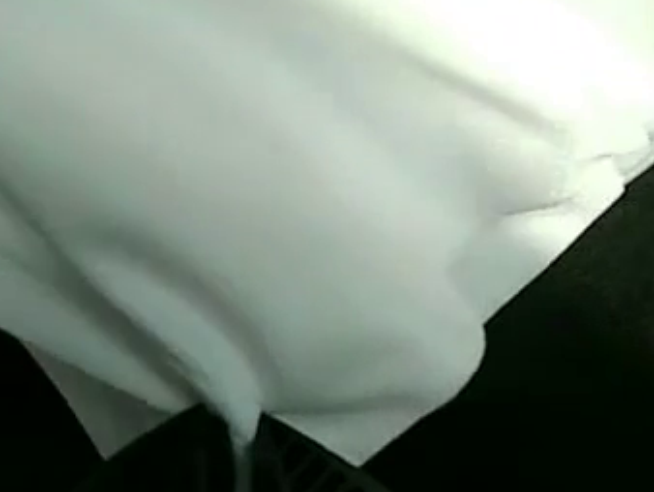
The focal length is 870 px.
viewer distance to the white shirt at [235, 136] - 13.6 centimeters
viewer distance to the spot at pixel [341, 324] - 14.3 centimeters
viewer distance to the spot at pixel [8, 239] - 14.2 centimeters
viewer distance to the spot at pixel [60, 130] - 13.3 centimeters
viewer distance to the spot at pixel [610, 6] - 13.6 centimeters
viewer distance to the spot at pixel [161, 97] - 13.4 centimeters
